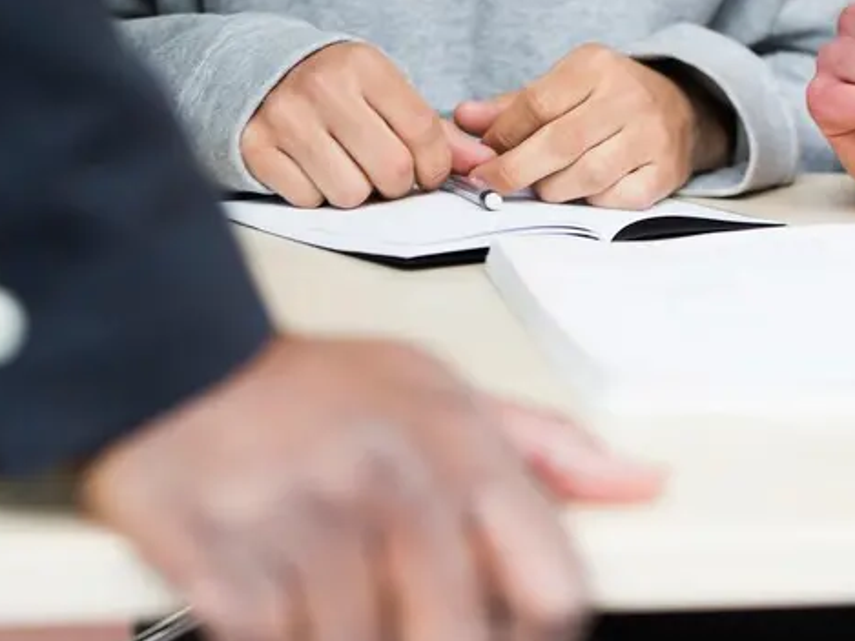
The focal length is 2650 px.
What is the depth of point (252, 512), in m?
0.74
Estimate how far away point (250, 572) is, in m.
0.74
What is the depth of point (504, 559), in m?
0.75
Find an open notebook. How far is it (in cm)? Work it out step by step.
Pixel: (469, 224)
Endpoints: (234, 219), (770, 224)
Span in pixels = √((770 − 234)² + (224 − 219)²) = 536 px
Real span ≈ 23.6 cm
Distance from the camera = focal length × real span / span in pixels = 2650 × 23.6 / 536 = 116.7 cm
